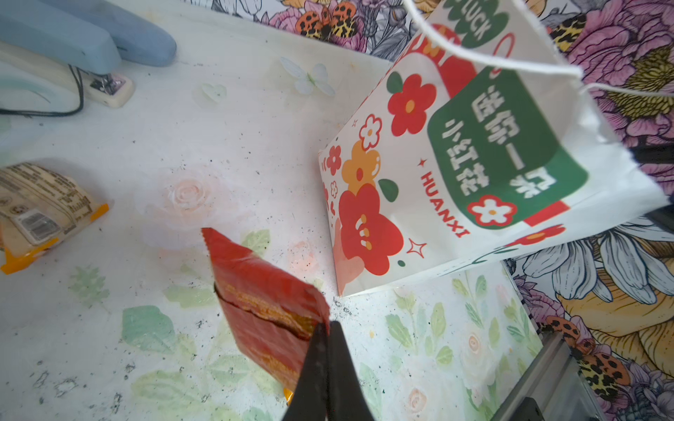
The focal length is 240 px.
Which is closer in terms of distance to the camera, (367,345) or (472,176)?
(472,176)

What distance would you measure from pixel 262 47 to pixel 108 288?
0.404m

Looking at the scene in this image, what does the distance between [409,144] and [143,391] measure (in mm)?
288

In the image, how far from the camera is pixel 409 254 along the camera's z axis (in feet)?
0.671

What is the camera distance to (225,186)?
0.963 ft

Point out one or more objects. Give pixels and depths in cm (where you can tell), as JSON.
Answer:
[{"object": "tall white paper bag", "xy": [455, 164], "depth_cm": 15.7}, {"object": "red crinkly plastic packet", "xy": [262, 291]}]

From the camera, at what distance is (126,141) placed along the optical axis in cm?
26.2

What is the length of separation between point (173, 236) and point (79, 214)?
0.072m

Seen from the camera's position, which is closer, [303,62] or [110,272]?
[110,272]

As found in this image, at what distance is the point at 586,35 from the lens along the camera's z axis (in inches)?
17.31

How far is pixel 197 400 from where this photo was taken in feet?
0.683

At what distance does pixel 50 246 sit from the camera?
183 mm

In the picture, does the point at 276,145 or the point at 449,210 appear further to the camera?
the point at 276,145

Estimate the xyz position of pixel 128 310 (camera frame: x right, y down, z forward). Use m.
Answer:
(-0.177, 0.090, 0.210)

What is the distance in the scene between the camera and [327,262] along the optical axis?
31.7 centimetres

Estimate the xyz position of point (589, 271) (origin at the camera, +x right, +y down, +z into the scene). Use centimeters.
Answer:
(52.2, 13.0, 47.3)

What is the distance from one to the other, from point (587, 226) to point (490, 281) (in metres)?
0.363

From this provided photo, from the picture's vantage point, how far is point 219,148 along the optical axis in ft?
1.014
